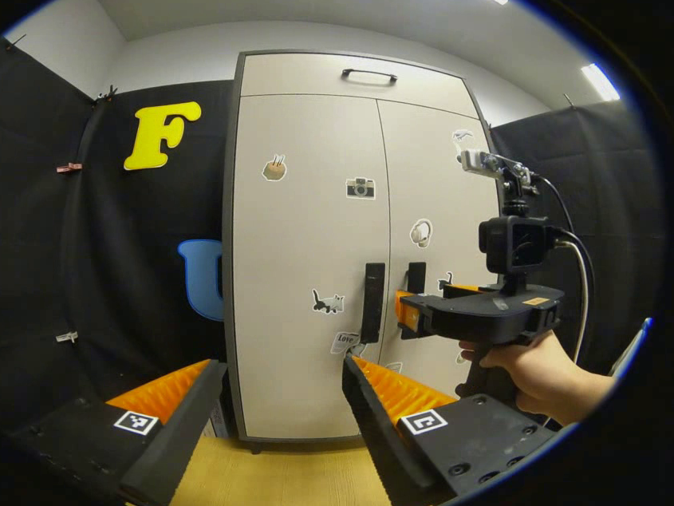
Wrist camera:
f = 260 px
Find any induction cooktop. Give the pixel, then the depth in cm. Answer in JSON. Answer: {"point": null, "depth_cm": null}
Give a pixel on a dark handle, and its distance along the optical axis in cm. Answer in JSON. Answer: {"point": [368, 75], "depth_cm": 40}
